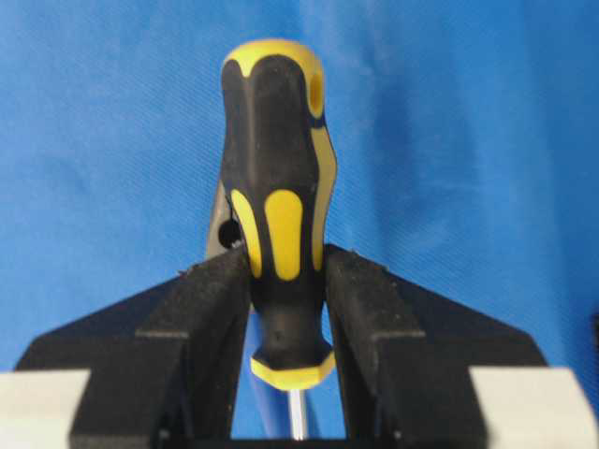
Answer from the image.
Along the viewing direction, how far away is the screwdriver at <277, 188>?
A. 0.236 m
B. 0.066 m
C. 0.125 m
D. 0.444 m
C
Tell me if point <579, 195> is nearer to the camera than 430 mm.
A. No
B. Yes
B
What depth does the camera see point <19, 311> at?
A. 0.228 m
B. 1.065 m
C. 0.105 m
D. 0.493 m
A
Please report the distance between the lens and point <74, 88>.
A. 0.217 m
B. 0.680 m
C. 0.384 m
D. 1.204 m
A
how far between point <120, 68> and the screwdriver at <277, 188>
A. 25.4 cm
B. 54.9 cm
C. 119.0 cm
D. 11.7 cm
D
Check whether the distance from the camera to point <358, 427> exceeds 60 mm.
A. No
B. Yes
B
